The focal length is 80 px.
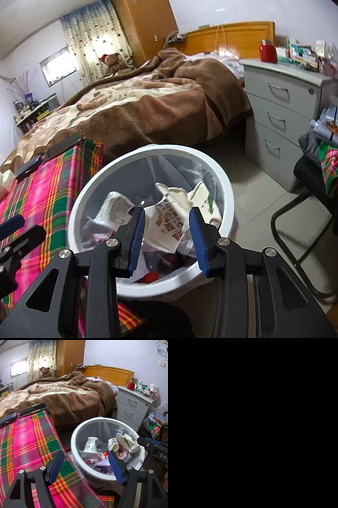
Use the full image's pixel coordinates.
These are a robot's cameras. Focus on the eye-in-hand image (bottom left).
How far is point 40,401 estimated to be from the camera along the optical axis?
536mm

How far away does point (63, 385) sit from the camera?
1016mm

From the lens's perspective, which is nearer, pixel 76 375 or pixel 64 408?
pixel 64 408

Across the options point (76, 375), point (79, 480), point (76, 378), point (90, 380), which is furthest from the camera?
point (76, 375)

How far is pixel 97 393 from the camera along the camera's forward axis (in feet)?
2.522

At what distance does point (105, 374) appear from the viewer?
1.202 meters

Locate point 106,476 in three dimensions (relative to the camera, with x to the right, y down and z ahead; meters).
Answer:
(0.049, 0.113, 0.143)

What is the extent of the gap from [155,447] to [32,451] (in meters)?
0.295

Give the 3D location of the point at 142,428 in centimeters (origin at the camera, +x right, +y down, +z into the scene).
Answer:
(42.4, 2.5, 47.4)

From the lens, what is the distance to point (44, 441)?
22.0 cm

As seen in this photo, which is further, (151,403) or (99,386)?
(99,386)

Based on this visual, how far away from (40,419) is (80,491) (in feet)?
0.978

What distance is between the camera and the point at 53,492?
0.366 ft

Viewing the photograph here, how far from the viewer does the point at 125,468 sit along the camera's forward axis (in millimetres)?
67

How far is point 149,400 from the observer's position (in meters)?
0.521

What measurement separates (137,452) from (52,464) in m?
0.259

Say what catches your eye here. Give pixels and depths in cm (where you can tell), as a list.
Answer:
- pink-and-green plaid cloth [15,443]
- dark case [7,420]
- plastic cup [91,445]: 22.6 cm
- crumpled paper bag [127,442]: 22.5 cm
- bed [61,397]: 62.6 cm
- red-and-white carton [124,453]: 23.7 cm

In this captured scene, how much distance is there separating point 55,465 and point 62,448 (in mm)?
139
